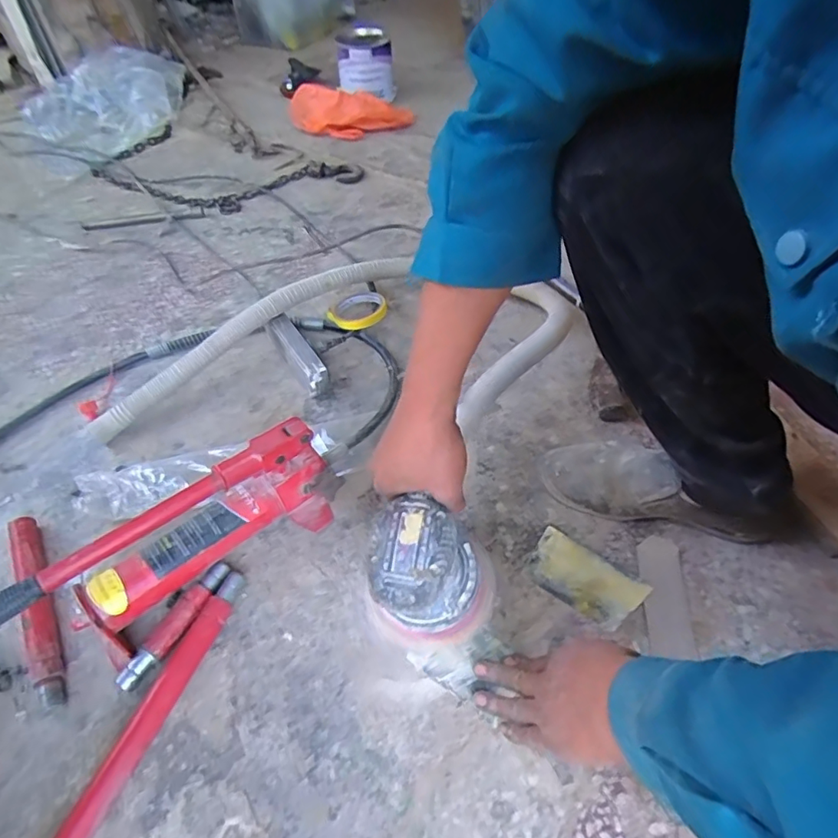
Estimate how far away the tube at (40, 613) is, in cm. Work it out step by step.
Endpoints: (23, 516), (52, 706)
Real span ≈ 21.4 cm
Span in the image = √((52 − 23)² + (706 − 516)²) = 192 px
Focal length ≈ 530 px
Distance = focal length × real span / span in the image = 530 × 21.4 / 192 = 59.1 cm
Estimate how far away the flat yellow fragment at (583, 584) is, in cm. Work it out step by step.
Endpoints: (535, 548), (636, 610)
Real span ≈ 13.7 cm
Span in the image = √((636 − 535)² + (610 − 548)²) = 119 px
Distance = focal length × real span / span in the image = 530 × 13.7 / 119 = 61.0 cm
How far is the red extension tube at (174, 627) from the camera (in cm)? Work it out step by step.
Endpoints: (221, 562), (121, 690)
Real span ≈ 17.7 cm
Span in the image = √((221 − 121)² + (690 − 562)²) = 162 px
Distance = focal length × real span / span in the image = 530 × 17.7 / 162 = 57.9 cm
